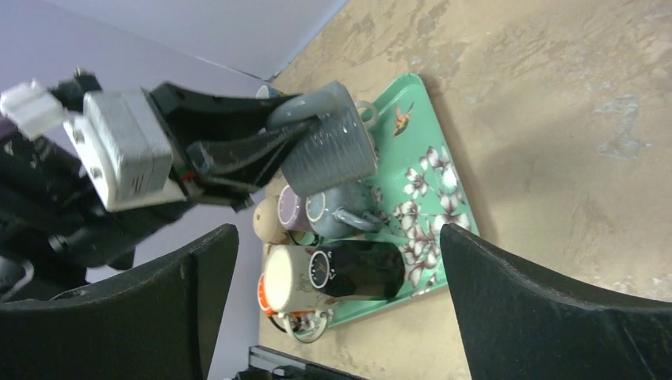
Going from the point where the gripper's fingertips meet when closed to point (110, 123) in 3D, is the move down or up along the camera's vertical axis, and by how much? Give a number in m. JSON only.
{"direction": "up", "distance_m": 0.047}

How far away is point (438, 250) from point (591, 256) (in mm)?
164

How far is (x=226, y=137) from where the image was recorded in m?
0.264

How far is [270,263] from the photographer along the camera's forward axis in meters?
0.559

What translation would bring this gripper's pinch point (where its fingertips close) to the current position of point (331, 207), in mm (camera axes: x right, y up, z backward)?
(-14, -2, -338)

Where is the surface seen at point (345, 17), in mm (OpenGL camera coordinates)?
(5, 366, -705)

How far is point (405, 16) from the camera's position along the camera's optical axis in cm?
55.1

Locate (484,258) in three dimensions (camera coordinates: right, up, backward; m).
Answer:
(0.043, -0.019, -0.104)

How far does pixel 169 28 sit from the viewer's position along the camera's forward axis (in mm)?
819

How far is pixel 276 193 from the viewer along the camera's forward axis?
855mm

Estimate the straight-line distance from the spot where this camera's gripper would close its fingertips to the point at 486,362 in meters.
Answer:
0.074

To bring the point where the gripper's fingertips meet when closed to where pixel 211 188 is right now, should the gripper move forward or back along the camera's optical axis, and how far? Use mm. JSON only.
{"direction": "forward", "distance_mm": 88}

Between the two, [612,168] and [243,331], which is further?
[243,331]

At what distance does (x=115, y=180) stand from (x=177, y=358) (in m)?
0.101

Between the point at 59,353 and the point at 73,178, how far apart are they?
214 mm

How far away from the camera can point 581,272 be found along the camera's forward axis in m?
0.305

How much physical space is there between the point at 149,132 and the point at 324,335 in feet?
1.731

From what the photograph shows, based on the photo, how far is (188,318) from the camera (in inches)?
4.02

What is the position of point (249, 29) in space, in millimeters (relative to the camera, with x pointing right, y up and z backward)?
(-226, 403, -830)

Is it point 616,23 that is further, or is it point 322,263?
point 322,263

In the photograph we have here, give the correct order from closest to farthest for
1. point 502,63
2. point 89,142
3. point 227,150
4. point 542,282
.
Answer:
point 542,282 → point 89,142 → point 227,150 → point 502,63

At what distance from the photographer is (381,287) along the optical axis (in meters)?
0.452

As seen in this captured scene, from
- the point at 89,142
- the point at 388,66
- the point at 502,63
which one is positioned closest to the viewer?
the point at 89,142

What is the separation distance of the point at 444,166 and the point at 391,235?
0.127m

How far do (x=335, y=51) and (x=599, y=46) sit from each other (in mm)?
500

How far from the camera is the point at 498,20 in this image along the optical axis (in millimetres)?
410

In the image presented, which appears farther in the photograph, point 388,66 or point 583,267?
point 388,66
